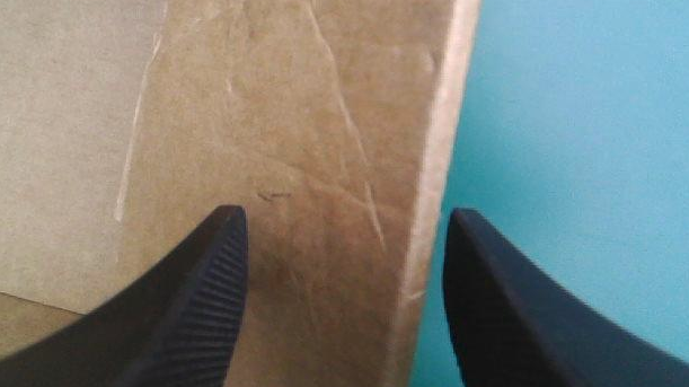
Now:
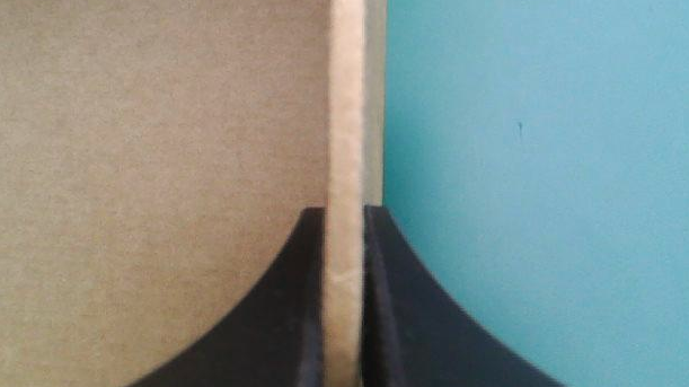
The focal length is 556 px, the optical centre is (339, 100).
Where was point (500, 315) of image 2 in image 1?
[533, 168]
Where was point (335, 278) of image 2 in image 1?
moved
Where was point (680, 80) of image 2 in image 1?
out of view
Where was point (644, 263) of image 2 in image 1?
out of view
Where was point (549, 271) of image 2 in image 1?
[608, 118]
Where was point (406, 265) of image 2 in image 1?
on the gripper
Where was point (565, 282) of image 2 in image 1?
[626, 133]
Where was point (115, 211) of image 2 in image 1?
out of view
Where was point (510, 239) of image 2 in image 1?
[561, 76]
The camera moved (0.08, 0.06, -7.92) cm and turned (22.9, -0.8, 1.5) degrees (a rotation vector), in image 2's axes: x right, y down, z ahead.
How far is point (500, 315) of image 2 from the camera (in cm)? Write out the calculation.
Match in image 1: (533, 168)
Lens distortion: small
Without the rotation = (533, 168) rotated by (-22.9, 0.8, -1.5) degrees = (576, 414)
Disparity in y = 414 - 315 = 99 px
Pixels from centre = 414 - 100 = 314 px
Depth = (focal length * move down - pixels from centre * move ahead) / disparity = (556 * 0.06 - 314 * (-7.92)) / 99 = (33.36 - (-2486.88)) / 99 = 2520.24 / 99 = 25.5 cm
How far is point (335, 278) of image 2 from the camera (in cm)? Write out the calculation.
Match in image 1: it moved, so can't triangulate
Depth ~ 8.7 cm
